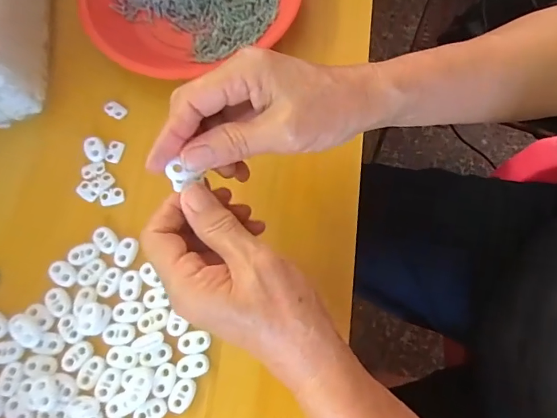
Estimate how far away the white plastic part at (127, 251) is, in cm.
32.8
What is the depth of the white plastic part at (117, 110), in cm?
37.1
